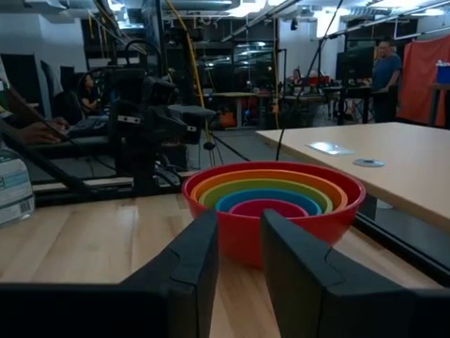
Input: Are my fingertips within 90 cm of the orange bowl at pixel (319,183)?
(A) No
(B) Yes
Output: B
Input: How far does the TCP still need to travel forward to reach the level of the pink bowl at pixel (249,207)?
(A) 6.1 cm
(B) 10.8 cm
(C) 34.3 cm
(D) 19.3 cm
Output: C
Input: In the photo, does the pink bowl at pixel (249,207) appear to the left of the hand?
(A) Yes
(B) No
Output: B
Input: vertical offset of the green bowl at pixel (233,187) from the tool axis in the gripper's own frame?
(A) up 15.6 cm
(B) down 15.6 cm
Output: B
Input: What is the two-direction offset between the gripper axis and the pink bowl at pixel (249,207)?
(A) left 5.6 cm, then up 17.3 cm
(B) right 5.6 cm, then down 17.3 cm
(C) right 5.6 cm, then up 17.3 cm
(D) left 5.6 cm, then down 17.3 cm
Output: B
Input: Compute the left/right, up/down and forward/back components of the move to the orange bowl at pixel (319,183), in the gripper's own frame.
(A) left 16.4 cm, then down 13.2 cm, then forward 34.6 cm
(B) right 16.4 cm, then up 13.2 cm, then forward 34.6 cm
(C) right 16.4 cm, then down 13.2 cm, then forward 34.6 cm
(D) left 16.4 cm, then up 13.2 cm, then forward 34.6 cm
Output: C
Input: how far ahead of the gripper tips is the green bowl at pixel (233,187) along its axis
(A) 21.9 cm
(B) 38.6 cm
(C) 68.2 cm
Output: B
